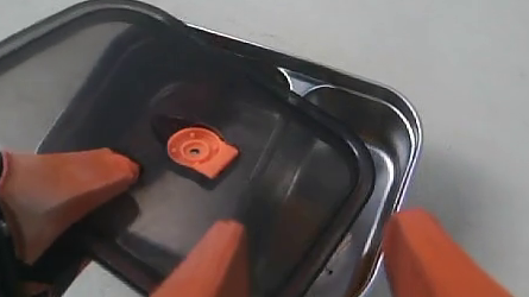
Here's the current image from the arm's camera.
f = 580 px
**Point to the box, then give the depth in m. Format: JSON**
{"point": [398, 139], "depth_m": 0.389}

